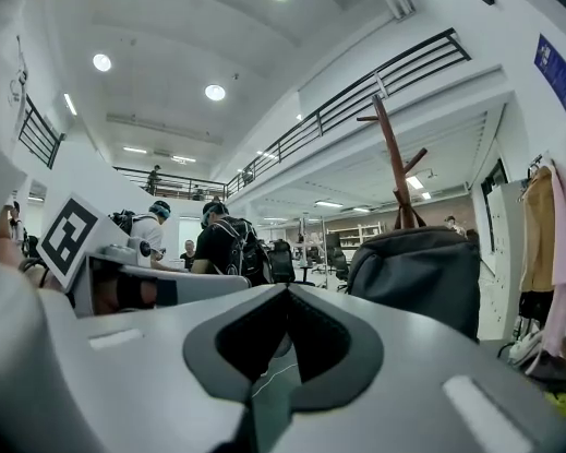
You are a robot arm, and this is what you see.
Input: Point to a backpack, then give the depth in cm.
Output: x=418, y=275, 27 cm
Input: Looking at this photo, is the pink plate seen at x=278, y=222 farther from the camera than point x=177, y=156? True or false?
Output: Not visible.
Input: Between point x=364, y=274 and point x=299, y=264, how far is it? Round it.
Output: 280 cm.
